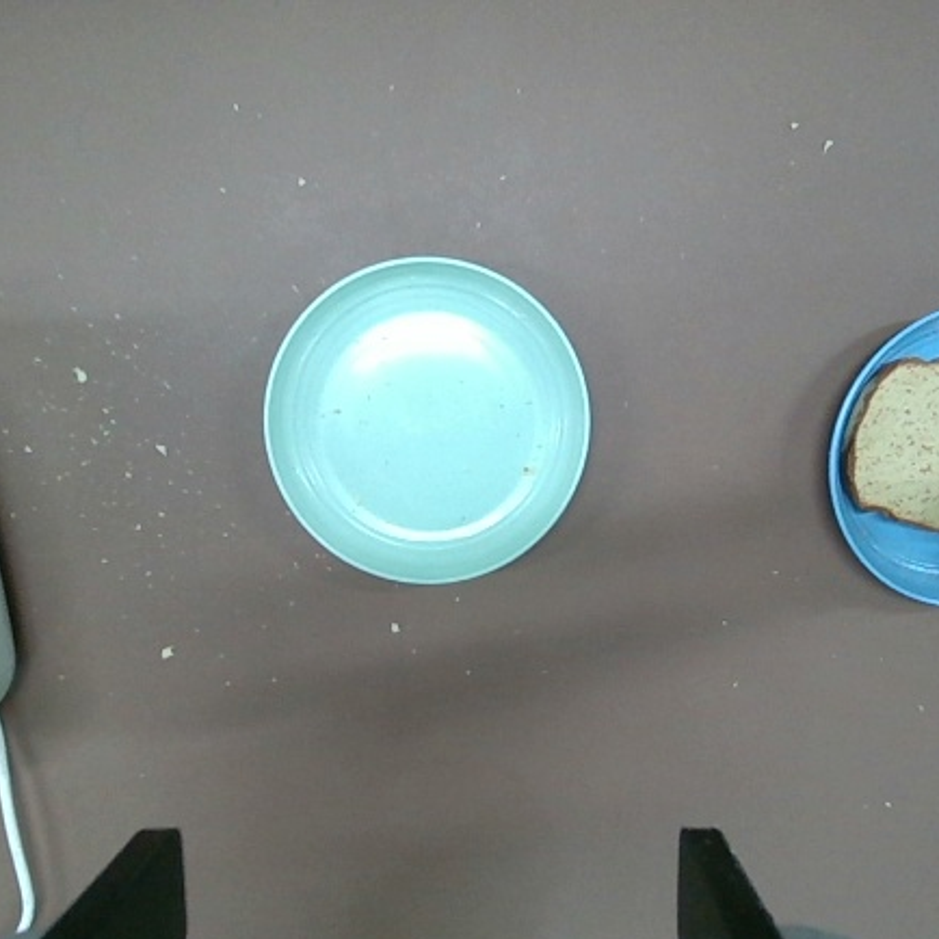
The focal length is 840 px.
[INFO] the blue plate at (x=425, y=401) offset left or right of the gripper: left 2.9 cm
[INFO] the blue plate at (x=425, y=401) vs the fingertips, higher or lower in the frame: higher
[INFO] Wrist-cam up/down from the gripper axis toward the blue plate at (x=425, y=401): up
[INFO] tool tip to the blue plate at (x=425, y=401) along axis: 37.3 cm
